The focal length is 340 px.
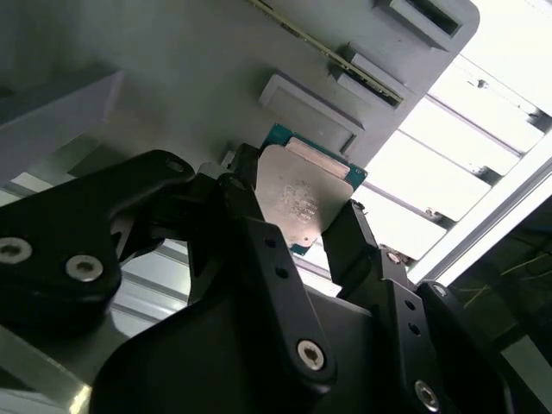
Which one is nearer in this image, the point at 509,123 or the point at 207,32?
the point at 207,32

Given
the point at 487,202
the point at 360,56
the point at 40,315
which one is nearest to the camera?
the point at 40,315

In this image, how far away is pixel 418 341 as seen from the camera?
8.0 cm

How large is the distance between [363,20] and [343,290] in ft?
0.417

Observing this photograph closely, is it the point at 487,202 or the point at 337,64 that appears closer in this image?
the point at 337,64

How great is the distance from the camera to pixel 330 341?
76 millimetres

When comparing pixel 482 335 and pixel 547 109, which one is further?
pixel 547 109

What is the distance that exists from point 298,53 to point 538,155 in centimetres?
15.7

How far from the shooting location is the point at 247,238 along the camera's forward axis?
0.083m

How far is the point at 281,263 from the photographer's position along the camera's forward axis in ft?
0.266

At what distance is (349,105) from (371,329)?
5.12 inches

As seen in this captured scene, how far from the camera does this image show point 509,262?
127.1cm

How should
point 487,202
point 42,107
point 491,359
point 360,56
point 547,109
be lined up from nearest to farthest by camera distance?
point 491,359
point 42,107
point 360,56
point 547,109
point 487,202

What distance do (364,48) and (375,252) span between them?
4.16 inches

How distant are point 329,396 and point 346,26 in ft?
0.527

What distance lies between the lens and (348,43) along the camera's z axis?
0.168 metres

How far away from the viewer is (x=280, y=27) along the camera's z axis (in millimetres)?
166

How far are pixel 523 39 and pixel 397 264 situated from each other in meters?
0.146

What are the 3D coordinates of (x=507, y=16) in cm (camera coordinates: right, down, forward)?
(11.5, -9.4, 16.7)

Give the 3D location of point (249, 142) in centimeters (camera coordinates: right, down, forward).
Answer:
(-1.4, -3.6, 19.7)

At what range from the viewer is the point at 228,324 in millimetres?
70

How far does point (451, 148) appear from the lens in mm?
204

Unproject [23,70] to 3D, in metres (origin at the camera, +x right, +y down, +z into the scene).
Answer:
(-0.135, -0.072, 0.181)
